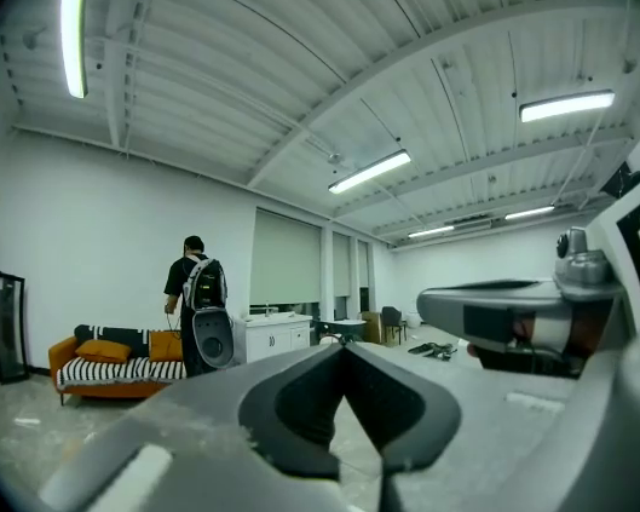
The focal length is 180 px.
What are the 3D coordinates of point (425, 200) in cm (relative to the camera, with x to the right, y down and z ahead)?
(199.0, -106.4, 304.4)

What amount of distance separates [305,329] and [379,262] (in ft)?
10.046

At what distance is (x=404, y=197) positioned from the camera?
2949 mm

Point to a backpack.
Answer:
(192,297)

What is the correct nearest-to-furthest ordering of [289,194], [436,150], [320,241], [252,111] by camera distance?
1. [252,111]
2. [436,150]
3. [289,194]
4. [320,241]

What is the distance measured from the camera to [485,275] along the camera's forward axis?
3.419 metres

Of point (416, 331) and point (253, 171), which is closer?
point (253, 171)

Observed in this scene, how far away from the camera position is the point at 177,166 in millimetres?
1906

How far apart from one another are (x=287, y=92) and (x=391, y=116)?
1.027 meters

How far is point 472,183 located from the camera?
2306mm

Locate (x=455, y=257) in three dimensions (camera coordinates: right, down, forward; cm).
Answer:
(346.4, 4.9, 396.2)

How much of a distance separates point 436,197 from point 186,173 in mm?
4070

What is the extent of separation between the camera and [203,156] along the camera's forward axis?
206.8cm

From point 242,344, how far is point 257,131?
8.072 feet

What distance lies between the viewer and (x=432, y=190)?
2.702 m

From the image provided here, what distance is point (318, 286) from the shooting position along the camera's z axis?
3.595 meters

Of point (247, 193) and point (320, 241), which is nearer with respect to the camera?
point (247, 193)

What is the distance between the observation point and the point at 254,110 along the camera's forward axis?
1.479m
